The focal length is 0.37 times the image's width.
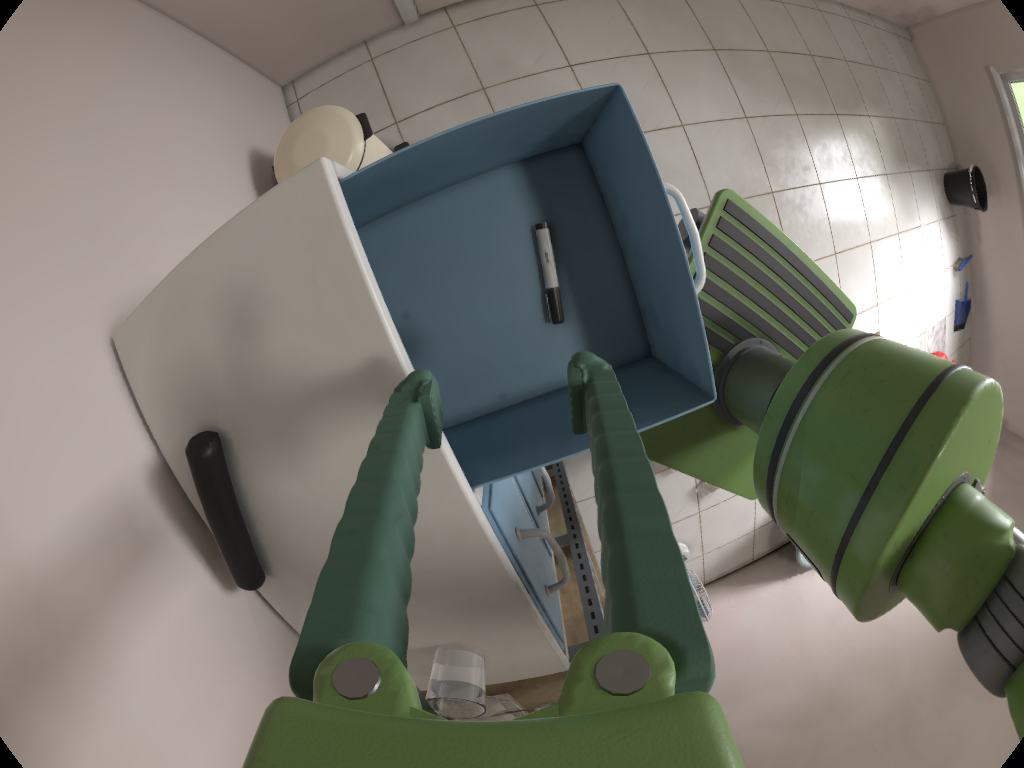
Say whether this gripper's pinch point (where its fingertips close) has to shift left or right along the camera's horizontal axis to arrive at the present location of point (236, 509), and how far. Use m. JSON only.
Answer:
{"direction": "left", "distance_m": 0.314}

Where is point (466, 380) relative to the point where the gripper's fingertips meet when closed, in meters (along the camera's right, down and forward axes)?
(-0.060, -0.011, 0.296)

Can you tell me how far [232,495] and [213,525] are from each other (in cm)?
4.7

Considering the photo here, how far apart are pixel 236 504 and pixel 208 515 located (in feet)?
0.128

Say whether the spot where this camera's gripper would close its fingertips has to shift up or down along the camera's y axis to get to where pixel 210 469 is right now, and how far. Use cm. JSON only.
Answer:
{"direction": "down", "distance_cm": 8.4}

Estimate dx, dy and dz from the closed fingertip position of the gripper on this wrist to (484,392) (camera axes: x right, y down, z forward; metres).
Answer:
(-0.034, 0.006, 0.302)

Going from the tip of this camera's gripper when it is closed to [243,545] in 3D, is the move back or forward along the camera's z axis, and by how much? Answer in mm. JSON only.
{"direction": "forward", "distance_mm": 107}

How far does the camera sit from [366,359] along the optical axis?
11.97 inches

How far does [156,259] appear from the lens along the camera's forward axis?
38.7 centimetres

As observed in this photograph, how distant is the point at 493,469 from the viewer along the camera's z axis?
1.279 ft

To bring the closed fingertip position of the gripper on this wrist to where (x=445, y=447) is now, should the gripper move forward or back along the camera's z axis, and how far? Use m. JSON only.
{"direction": "forward", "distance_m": 0.101}

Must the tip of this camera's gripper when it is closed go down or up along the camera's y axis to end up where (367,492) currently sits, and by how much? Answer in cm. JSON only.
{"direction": "down", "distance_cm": 3.0}

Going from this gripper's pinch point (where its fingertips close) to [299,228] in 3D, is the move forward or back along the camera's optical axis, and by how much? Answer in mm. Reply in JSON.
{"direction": "forward", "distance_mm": 33}

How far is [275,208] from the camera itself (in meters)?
0.259

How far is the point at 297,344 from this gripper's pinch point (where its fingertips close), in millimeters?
203

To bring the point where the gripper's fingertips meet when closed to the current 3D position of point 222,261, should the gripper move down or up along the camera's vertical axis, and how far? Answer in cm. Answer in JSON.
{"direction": "up", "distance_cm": 12.3}

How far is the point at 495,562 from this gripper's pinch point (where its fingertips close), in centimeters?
23.6

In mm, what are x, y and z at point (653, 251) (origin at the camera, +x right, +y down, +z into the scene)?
(153, -143, 368)

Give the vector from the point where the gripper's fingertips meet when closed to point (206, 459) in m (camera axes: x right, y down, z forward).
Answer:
(-0.312, 0.072, 0.060)

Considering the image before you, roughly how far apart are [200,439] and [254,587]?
209 mm
